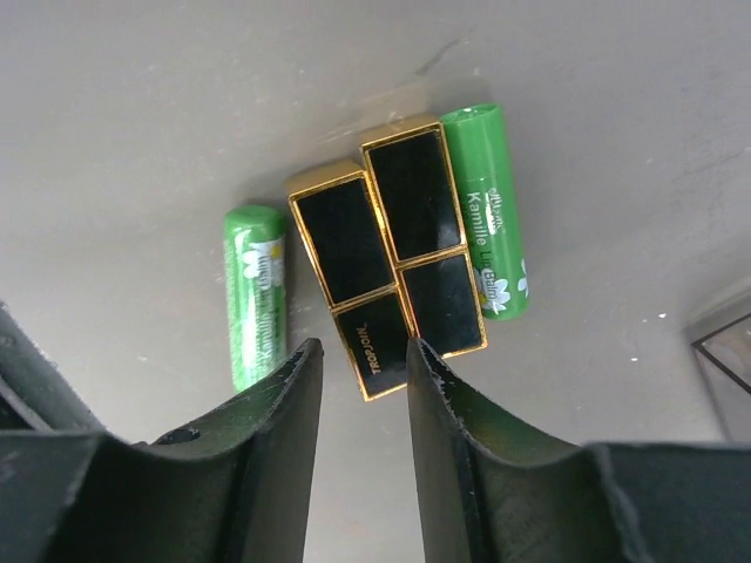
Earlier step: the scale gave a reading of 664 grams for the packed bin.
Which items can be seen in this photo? Lip balm tubes, gold-edged black boxes, gripper fingers
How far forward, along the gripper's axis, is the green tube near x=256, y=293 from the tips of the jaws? 0.010 m
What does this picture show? A dark gripper is poised above a grey surface holding two lip balms and a pair of black boxes with gold edges.
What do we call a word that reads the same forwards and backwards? It is called a palindrome.
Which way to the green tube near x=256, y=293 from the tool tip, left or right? left
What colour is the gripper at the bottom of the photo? Dark grey or black
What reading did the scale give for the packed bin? The scale read 664 grams for the packed bin.
